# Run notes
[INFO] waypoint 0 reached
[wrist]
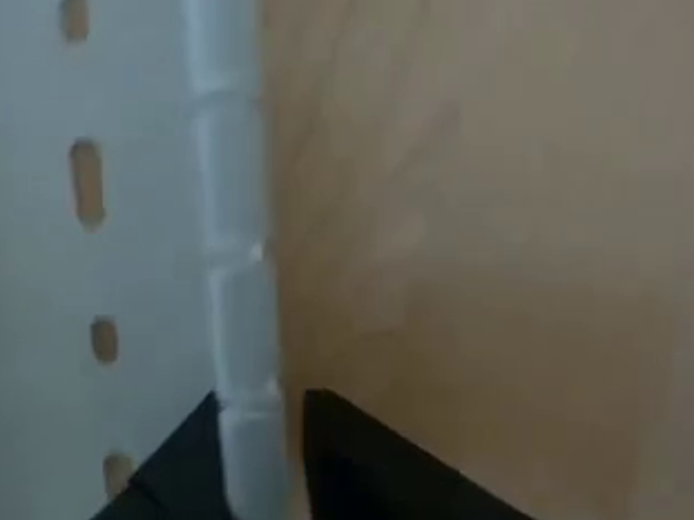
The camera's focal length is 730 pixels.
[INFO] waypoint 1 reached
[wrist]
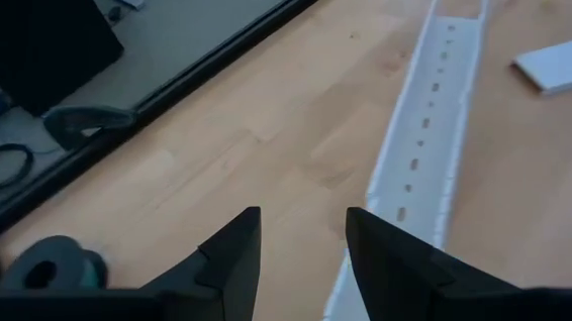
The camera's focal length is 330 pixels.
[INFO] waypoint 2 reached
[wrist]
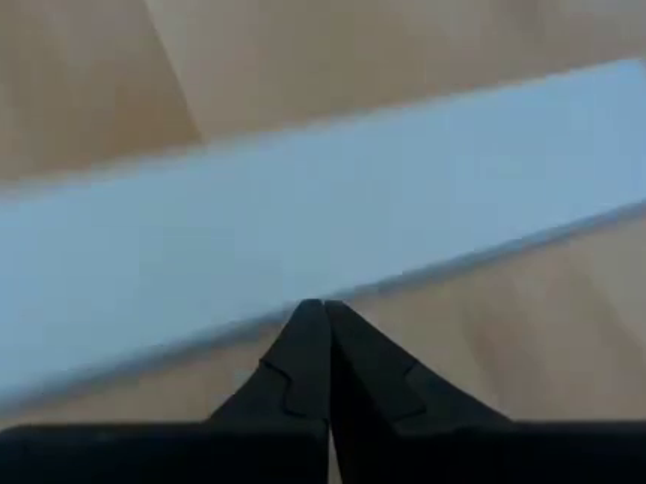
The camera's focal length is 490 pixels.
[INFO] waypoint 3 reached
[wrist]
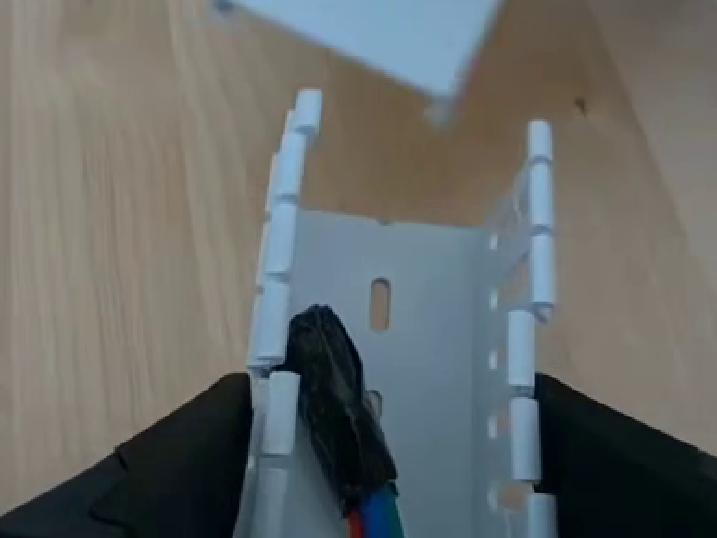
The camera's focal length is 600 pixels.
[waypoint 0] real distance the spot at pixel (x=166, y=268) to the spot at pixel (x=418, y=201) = 4.0cm
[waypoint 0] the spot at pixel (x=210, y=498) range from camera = 6.9cm
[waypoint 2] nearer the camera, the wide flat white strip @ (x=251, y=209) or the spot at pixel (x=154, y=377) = The spot at pixel (x=154, y=377)
